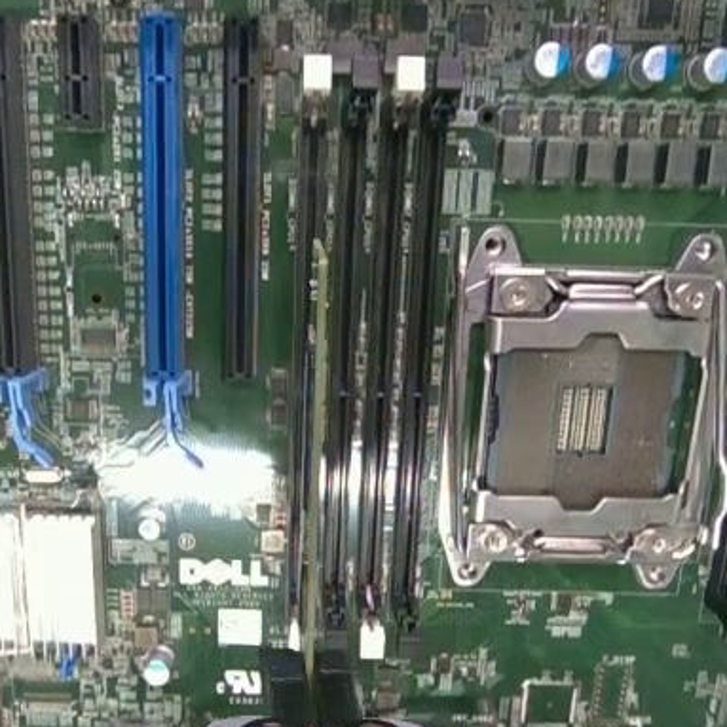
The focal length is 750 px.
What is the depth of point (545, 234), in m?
0.198
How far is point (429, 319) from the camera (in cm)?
20.3
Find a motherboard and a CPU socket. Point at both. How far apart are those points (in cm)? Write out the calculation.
Motherboard: at (316, 291), depth ≈ 20.2 cm
CPU socket: at (585, 376), depth ≈ 20.4 cm
Offset across the image ≈ 7.7 cm
Depth offset = 20.4 - 20.2 = 0.2 cm
Distance = √(offset across the image² + depth offset²) = √(7.7² + 0.2²) = 7.7 cm
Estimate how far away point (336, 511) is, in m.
0.216
